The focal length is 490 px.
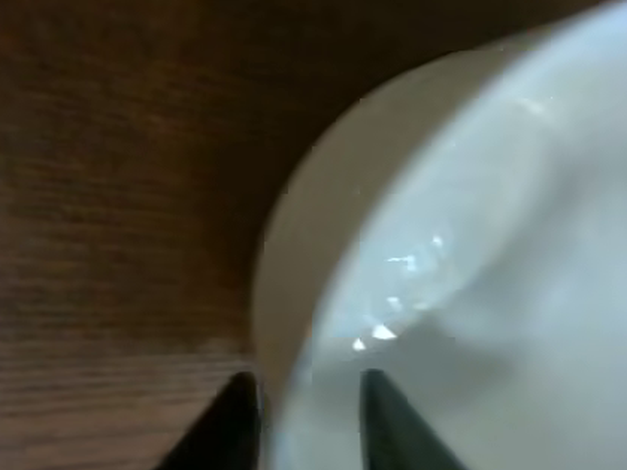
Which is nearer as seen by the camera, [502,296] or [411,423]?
[411,423]

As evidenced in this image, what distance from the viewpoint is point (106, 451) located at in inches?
4.23

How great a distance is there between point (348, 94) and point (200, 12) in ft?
0.11

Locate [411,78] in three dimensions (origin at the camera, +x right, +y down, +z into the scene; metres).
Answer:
(0.020, -0.033, 0.100)

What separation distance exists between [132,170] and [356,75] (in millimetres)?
48

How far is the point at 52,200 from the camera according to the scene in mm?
85

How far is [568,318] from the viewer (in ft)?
0.41

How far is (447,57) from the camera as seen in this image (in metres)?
0.10

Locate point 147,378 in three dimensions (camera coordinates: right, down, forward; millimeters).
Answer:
(-36, 31, 105)

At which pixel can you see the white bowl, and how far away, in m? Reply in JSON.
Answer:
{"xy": [551, 254], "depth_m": 0.117}

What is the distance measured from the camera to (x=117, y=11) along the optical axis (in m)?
0.08

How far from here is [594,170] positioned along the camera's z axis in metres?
0.11

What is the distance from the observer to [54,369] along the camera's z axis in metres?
0.10

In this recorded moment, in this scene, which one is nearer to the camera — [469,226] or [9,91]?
[9,91]

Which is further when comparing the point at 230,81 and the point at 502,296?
the point at 502,296

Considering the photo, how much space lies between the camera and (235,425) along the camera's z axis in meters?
0.07

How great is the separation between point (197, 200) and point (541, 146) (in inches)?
2.88
